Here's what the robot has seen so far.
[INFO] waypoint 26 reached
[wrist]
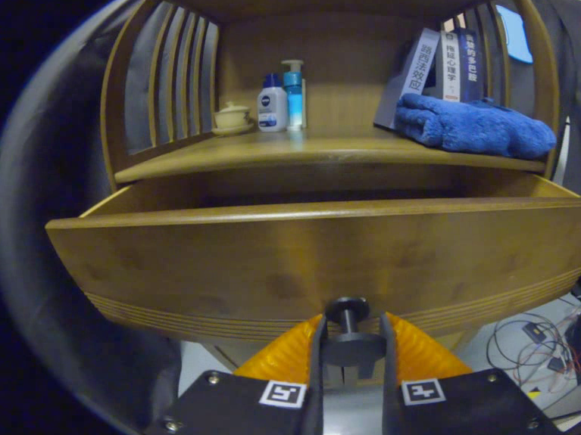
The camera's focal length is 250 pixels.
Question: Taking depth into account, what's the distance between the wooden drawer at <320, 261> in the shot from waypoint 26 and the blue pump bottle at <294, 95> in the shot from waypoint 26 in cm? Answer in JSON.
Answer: {"estimate_cm": 43.9}

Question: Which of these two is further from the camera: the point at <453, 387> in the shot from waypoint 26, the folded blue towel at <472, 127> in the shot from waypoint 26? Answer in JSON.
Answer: {"estimate": "folded blue towel at <472, 127> in the shot from waypoint 26"}

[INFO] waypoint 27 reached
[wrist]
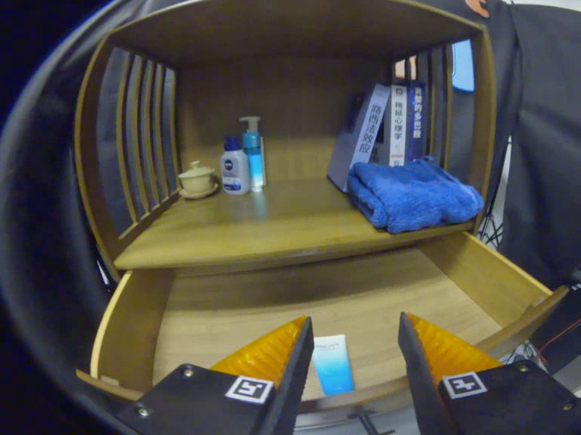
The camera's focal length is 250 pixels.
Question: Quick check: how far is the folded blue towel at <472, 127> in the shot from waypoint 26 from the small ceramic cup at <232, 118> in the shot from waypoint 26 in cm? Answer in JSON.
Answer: {"estimate_cm": 41.9}

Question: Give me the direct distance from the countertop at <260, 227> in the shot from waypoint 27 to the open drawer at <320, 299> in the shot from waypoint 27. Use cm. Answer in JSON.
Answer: {"estimate_cm": 15.1}

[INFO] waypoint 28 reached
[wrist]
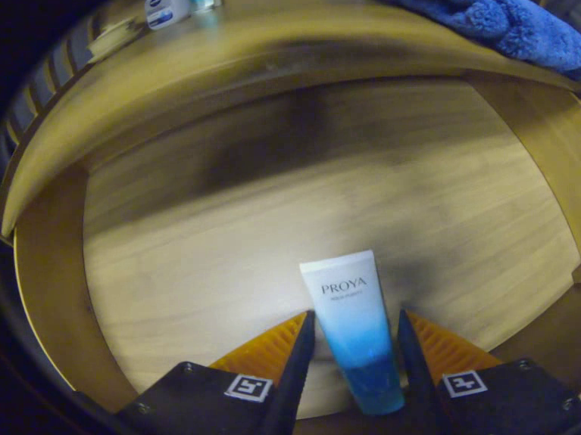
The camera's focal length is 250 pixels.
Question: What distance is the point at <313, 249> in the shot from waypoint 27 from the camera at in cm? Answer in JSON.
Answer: {"estimate_cm": 28.4}

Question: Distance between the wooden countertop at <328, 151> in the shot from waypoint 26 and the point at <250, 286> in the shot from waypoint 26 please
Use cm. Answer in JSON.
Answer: {"estimate_cm": 14.5}

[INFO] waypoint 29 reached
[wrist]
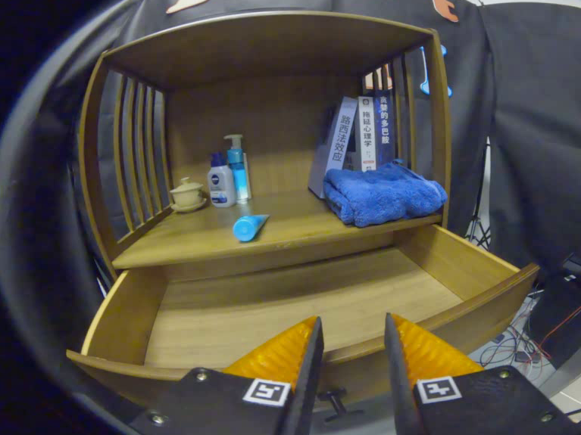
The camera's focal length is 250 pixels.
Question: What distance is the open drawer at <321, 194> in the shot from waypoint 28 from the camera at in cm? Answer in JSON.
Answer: {"estimate_cm": 18.1}

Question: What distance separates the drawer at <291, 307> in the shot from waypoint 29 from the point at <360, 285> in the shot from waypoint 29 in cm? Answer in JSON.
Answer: {"estimate_cm": 12.0}

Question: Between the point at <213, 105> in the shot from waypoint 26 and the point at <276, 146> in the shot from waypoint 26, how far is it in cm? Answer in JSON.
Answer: {"estimate_cm": 36.5}

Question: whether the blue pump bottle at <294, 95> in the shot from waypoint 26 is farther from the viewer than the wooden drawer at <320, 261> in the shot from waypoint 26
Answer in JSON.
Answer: {"estimate": true}

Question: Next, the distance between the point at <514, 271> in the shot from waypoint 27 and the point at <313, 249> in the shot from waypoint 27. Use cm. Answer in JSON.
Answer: {"estimate_cm": 25.9}

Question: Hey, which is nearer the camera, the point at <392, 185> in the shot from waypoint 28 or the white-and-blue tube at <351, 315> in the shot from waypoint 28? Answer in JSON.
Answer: {"estimate": "white-and-blue tube at <351, 315> in the shot from waypoint 28"}

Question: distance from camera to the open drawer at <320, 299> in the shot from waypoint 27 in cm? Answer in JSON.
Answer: {"estimate_cm": 35.3}

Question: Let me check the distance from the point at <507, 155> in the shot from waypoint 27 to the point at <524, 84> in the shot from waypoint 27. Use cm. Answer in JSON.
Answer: {"estimate_cm": 42.9}

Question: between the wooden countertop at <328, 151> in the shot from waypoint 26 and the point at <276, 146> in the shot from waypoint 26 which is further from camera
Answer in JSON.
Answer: {"estimate": "point at <276, 146> in the shot from waypoint 26"}

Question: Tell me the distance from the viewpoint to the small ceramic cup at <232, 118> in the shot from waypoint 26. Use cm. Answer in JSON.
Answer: {"estimate_cm": 45.0}

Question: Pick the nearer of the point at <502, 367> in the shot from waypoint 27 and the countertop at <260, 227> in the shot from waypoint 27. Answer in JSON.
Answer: {"estimate": "point at <502, 367> in the shot from waypoint 27"}

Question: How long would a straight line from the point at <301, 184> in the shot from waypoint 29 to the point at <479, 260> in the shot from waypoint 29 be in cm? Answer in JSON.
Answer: {"estimate_cm": 50.1}

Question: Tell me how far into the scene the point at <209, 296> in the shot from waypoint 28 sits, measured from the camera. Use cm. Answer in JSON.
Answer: {"estimate_cm": 16.8}

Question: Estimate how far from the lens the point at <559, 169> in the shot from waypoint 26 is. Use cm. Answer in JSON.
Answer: {"estimate_cm": 54.8}

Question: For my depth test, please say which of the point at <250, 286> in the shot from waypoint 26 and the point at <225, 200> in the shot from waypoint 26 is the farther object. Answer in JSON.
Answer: {"estimate": "point at <225, 200> in the shot from waypoint 26"}

